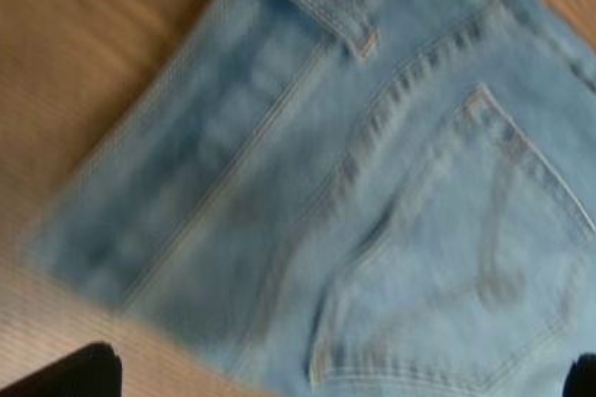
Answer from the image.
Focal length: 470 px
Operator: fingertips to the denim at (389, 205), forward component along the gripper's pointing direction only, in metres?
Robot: About 0.133 metres along the axis.
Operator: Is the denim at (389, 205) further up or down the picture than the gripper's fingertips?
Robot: The denim at (389, 205) is further up in the picture.
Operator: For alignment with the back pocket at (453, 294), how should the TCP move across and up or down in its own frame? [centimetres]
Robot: You'd move 5.7 centimetres to the right and 8.2 centimetres down.
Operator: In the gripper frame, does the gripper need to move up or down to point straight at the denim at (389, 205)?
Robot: In the gripper's frame, pointing straight at the denim at (389, 205) requires the gripper to move down.
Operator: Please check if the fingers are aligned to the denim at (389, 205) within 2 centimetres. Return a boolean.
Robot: false
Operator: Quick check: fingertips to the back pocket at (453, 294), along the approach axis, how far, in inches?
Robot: Close to 5.3 inches.
